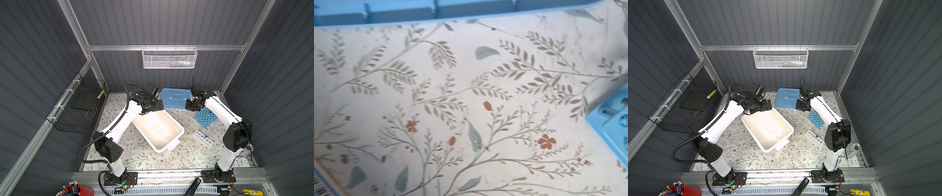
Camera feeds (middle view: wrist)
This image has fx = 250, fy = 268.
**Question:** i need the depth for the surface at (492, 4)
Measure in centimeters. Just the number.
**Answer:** 23.4

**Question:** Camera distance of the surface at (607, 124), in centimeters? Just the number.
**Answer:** 17.4

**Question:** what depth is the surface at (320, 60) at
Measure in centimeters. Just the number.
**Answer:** 28.6

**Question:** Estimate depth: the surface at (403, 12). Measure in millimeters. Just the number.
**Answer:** 249

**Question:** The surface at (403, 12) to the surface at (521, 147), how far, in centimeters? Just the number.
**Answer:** 16.9

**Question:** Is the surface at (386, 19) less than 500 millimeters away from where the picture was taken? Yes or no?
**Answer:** Yes

